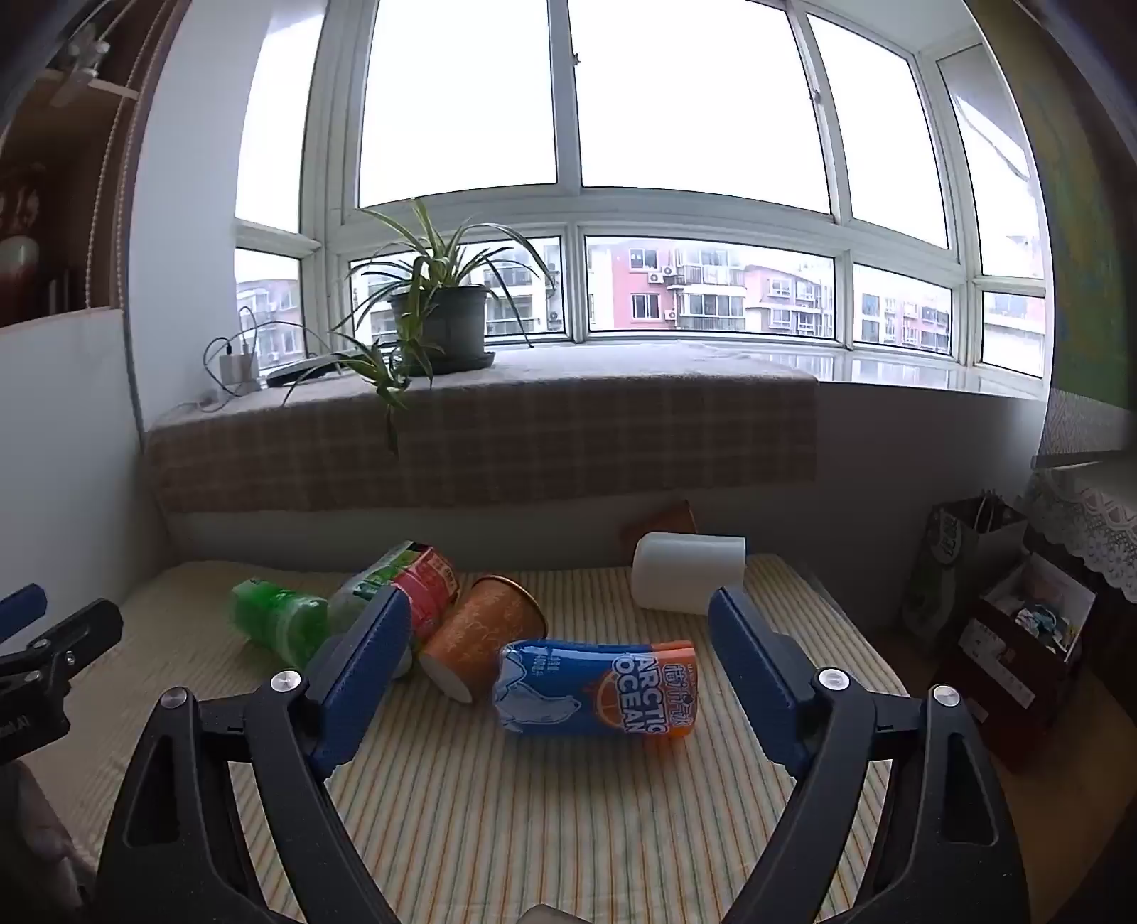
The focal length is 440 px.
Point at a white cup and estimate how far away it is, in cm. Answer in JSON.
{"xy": [676, 569], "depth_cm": 35.1}
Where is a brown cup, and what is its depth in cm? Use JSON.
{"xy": [495, 614], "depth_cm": 29.7}
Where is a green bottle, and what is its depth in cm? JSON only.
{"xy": [282, 620], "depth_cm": 27.5}
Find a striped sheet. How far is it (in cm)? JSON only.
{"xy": [471, 822], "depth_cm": 18.9}
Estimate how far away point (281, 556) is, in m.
0.49
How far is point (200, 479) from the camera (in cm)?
45.3
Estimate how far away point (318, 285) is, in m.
1.01
